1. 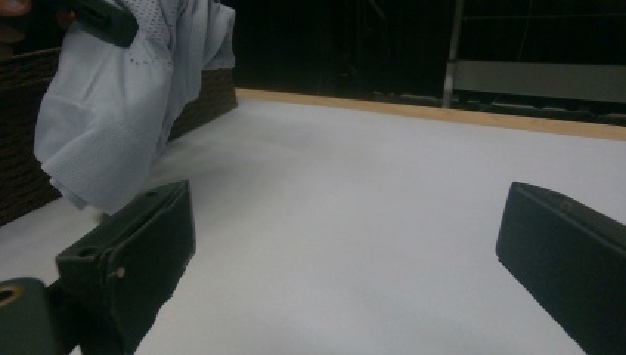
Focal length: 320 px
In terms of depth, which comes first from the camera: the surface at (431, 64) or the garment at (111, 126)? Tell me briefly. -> I'd say the garment at (111, 126).
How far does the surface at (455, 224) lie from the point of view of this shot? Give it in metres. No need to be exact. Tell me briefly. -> Depth: 0.27m.
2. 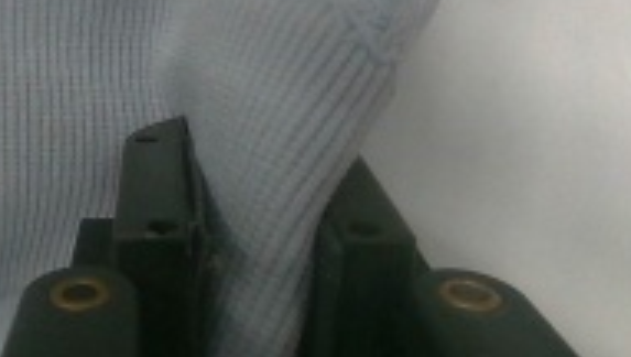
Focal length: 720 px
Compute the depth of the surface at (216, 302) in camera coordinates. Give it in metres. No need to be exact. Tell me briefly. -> 0.08m, roughly.
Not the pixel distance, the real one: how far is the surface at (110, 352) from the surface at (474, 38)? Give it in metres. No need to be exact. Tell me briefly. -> I get 0.10m.
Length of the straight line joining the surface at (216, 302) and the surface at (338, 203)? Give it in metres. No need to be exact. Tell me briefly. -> The distance is about 0.02m.
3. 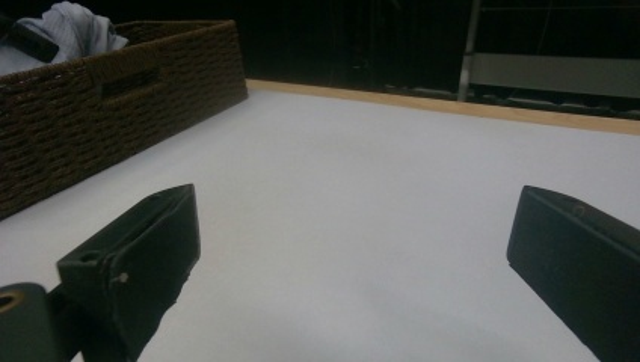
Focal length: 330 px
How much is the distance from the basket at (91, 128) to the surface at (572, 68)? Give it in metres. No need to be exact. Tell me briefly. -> That's roughly 1.80m.
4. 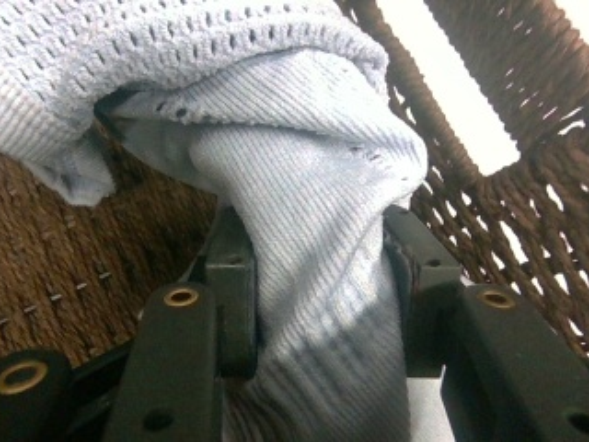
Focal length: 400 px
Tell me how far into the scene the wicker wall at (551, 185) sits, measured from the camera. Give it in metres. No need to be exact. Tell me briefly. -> Roughly 0.12m.
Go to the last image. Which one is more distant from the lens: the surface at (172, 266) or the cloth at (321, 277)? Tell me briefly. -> The surface at (172, 266), by depth.
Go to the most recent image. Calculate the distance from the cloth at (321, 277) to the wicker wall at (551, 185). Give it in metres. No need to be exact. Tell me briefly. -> 0.08m or so.
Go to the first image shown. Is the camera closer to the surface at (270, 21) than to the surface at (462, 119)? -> No
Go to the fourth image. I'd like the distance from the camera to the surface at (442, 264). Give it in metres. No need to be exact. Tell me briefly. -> The camera is 0.08m from the surface at (442, 264).
